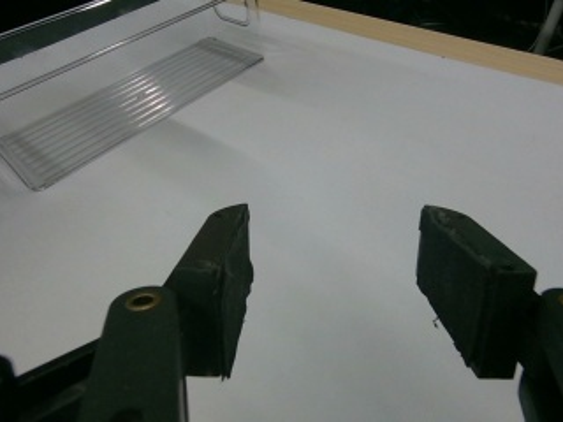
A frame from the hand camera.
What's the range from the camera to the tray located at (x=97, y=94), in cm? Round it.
38 centimetres
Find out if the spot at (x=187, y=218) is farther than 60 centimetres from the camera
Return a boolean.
false
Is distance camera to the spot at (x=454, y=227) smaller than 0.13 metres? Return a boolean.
true
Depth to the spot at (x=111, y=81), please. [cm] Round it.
39 centimetres
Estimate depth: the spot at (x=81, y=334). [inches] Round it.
8 inches
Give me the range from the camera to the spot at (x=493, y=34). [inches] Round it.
63 inches
